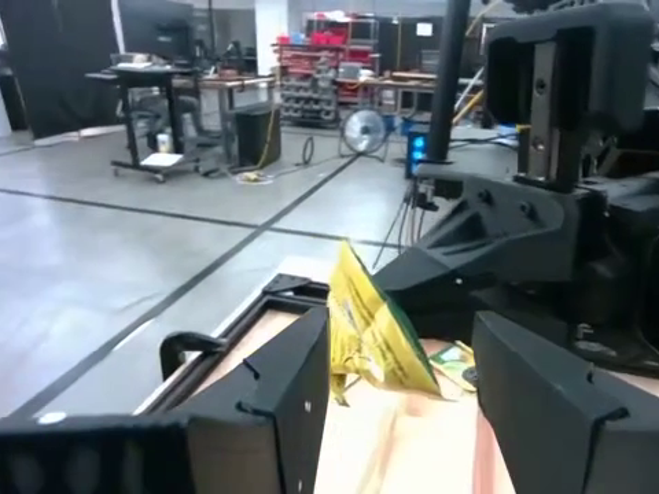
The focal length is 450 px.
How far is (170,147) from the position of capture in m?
4.424

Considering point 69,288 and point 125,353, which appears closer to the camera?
point 125,353

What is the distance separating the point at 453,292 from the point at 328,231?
121.50 inches

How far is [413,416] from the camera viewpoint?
48.0 centimetres

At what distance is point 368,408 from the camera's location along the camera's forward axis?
492 mm

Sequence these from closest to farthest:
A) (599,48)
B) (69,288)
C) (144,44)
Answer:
(599,48) < (69,288) < (144,44)

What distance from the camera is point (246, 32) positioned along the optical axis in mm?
5135

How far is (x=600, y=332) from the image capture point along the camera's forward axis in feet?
0.523

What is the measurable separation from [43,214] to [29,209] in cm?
18.1

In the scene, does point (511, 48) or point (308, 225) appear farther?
point (308, 225)

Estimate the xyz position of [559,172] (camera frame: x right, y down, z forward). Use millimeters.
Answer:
(83, -27, 154)

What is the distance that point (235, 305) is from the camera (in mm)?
2338

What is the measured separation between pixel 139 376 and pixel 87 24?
4467 millimetres

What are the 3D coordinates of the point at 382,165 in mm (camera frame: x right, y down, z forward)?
(599, -911, 4947)

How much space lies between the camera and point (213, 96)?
15.216ft

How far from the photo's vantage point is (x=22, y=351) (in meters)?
2.015

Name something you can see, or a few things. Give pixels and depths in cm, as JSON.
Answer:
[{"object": "green sachet", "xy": [371, 336], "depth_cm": 13.9}]

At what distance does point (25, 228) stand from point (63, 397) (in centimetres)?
197.7
